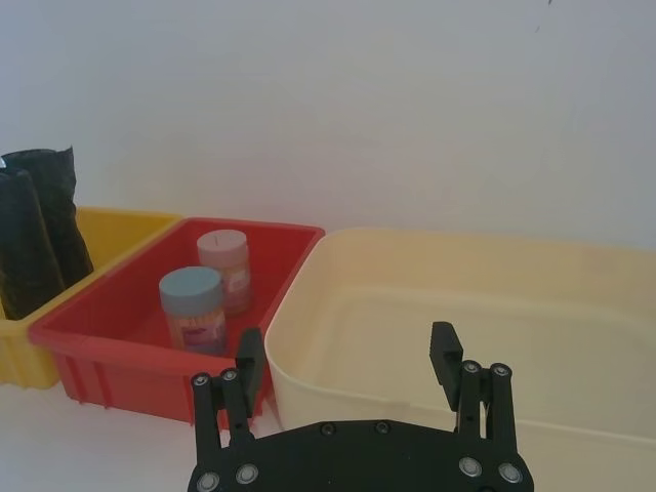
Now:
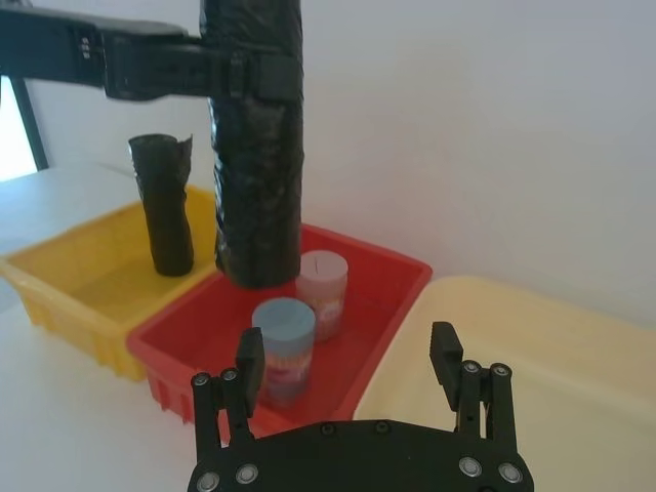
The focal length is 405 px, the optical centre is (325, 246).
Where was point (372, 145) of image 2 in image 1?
[251, 137]
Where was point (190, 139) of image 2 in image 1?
[70, 150]
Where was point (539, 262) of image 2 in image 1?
[411, 211]
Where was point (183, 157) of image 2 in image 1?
[66, 167]
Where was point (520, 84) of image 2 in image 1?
[358, 61]
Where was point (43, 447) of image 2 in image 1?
out of view
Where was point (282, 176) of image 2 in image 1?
moved
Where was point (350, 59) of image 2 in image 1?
[215, 63]
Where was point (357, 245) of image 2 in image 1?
[253, 225]
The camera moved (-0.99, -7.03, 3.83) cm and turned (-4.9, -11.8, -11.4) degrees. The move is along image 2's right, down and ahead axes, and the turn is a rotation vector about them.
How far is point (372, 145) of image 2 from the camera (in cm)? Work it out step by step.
In image 1: (251, 137)
Lens distortion: small
With the camera's turn undone = (251, 137) rotated by (4.9, 11.8, 11.4) degrees = (361, 96)
Parallax in y = 96 − 145 = -49 px
Pixels from centre = 96 − 246 = -150 px
Depth = (focal length × move down − pixels from centre × move ahead) ÷ parallax = (405 × (-7.03) − (-150) × 3.83) ÷ (-49) = (-2847.15 − (-574.5)) ÷ (-49) = -2272.65 ÷ (-49) = 46.4 cm
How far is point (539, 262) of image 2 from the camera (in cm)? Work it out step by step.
In image 1: (411, 211)
Lens distortion: small
With the camera's turn undone = (411, 211) rotated by (4.9, 11.8, 11.4) degrees = (514, 200)
Parallax in y = 200 − 262 = -62 px
Pixels from centre = 200 − 246 = -46 px
Depth = (focal length × move down − pixels from centre × move ahead) ÷ parallax = (405 × (-7.03) − (-46) × 3.83) ÷ (-62) = (-2847.15 − (-176.18)) ÷ (-62) = -2670.97 ÷ (-62) = 43.1 cm
